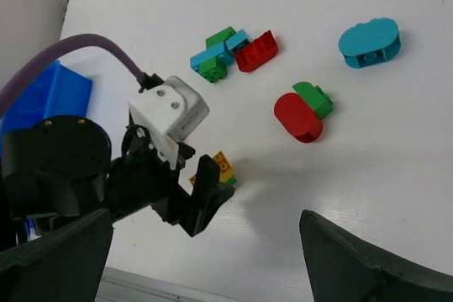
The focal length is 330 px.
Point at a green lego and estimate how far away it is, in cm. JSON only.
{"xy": [313, 95], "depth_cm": 39.3}
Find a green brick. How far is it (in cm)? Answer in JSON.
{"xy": [228, 32], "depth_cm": 49.3}
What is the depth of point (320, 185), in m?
0.398
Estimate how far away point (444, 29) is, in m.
0.357
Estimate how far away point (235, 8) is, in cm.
53.3
